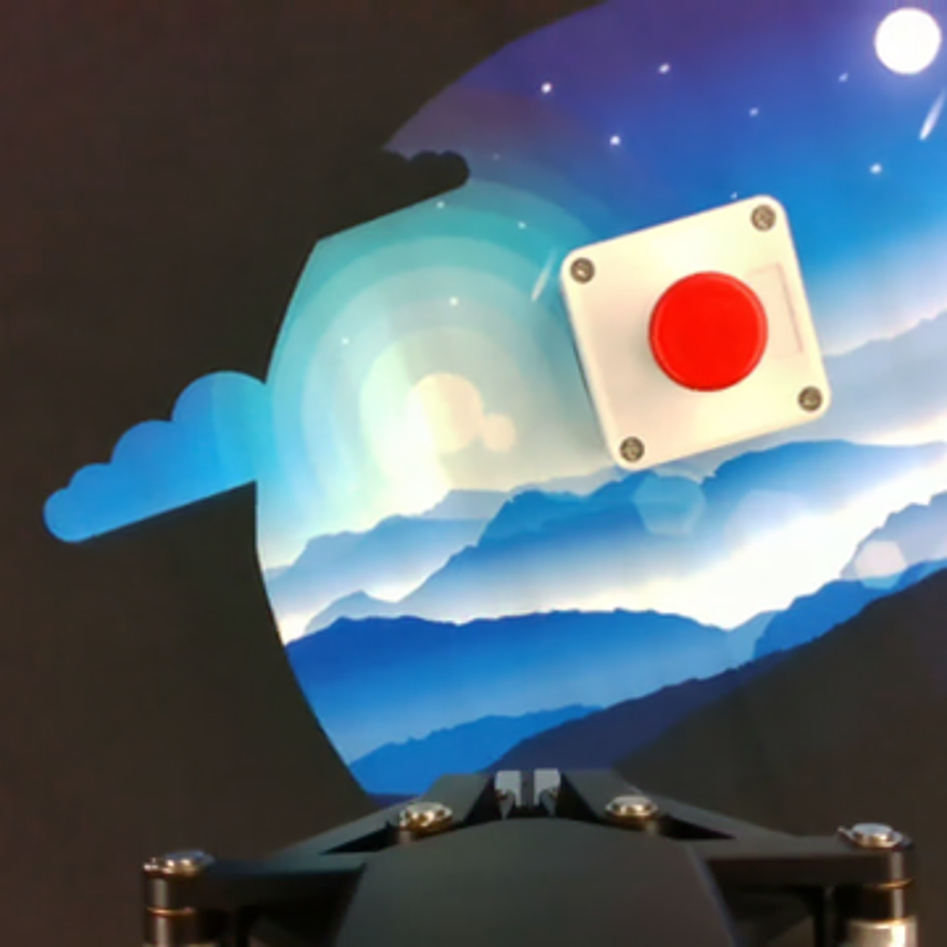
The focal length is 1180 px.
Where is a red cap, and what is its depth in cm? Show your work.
Location: (708, 332)
Opposite edges: (708, 272), (708, 390)
Apparent span = 390 − 272 = 118 px
True span ≈ 3.3 cm
Distance = focal length × true span ÷ apparent span = 1180 × 3.3 ÷ 118 = 33.0 cm
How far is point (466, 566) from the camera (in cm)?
43.7
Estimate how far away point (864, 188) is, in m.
0.424
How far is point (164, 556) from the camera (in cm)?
43.6
